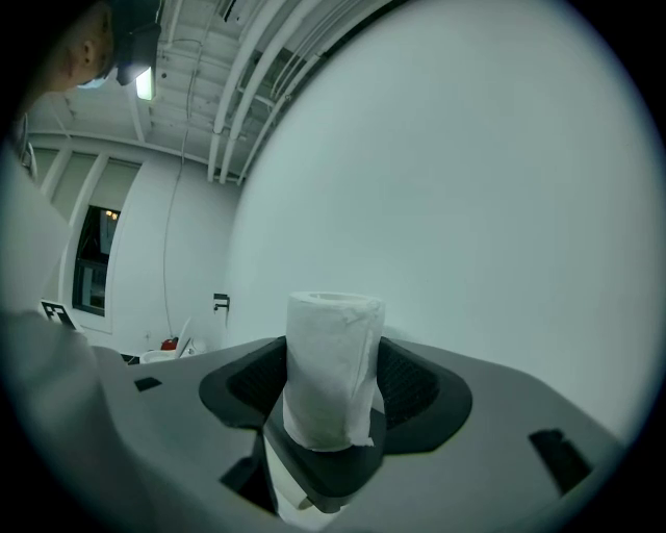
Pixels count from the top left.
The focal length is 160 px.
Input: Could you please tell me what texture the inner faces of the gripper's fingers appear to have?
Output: Fine ridges
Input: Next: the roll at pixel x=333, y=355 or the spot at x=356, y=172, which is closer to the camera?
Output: Checking the roll at pixel x=333, y=355 against the spot at x=356, y=172, the one with less depth is the roll at pixel x=333, y=355.
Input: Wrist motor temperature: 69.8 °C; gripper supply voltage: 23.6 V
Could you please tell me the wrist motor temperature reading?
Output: The wrist motor temperature is 69.8 °C.
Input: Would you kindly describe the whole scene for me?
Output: A gripper with dark fingers is at the bottom of a wide, fisheye view, with a paper roll standing between its fingers. Behind it are plain walls, a window on the left and pipes running along the ceiling. Part of a person wearing a dark cap can be seen at the upper left.
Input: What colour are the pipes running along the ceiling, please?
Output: The pipes along the ceiling are white.
